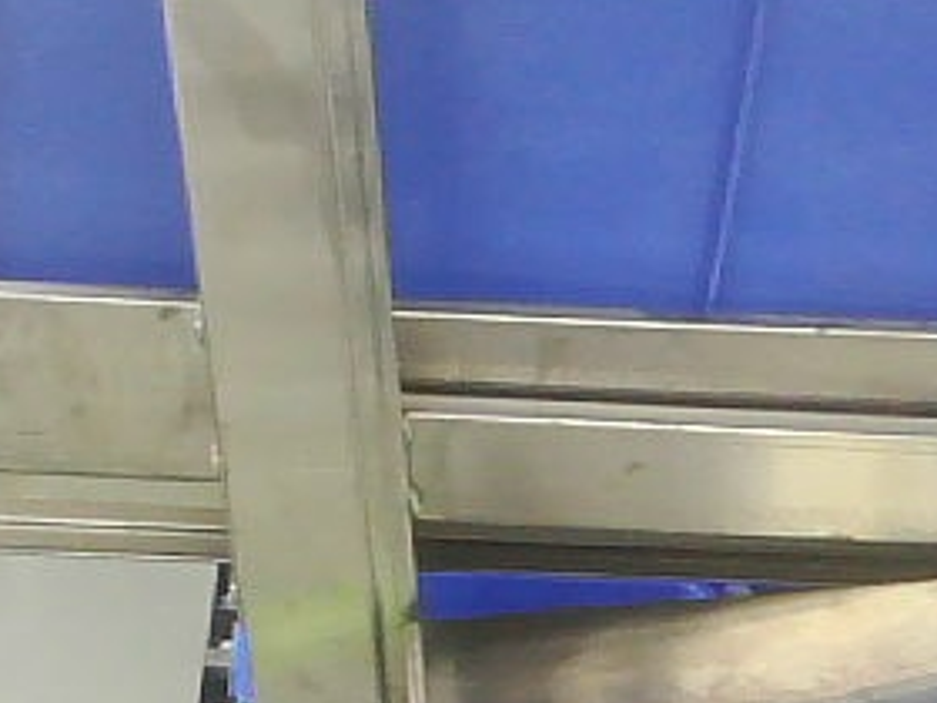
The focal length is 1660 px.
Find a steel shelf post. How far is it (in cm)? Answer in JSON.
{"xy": [286, 359], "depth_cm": 55.4}
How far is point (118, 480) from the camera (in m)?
0.621
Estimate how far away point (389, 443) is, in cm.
56.8
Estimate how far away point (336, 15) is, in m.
0.522
